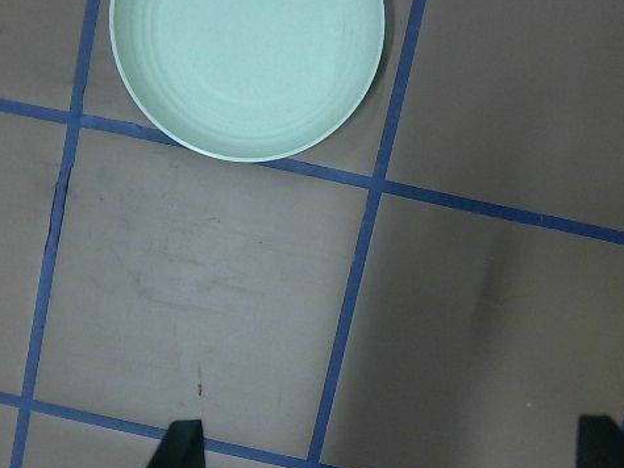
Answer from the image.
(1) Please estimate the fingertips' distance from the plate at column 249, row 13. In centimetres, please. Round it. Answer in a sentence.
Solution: The straight-line distance between the gripper tips and the plate at column 249, row 13 is 38 centimetres.
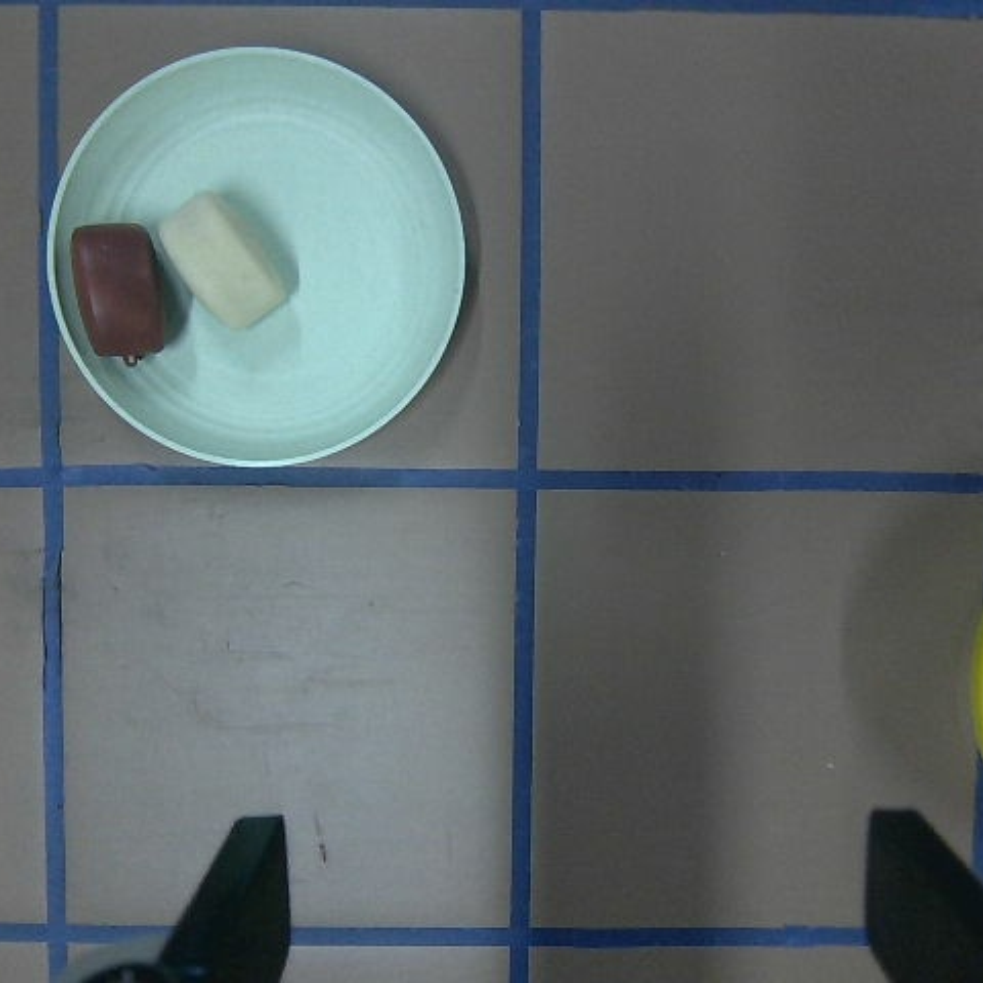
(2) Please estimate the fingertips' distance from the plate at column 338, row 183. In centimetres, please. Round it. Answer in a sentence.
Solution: The straight-line distance between the gripper tips and the plate at column 338, row 183 is 39 centimetres.
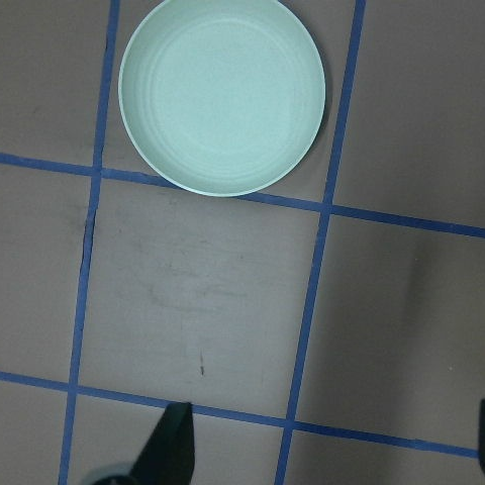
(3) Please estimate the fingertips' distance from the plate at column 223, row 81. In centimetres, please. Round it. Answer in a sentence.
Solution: The straight-line distance between the gripper tips and the plate at column 223, row 81 is 39 centimetres.
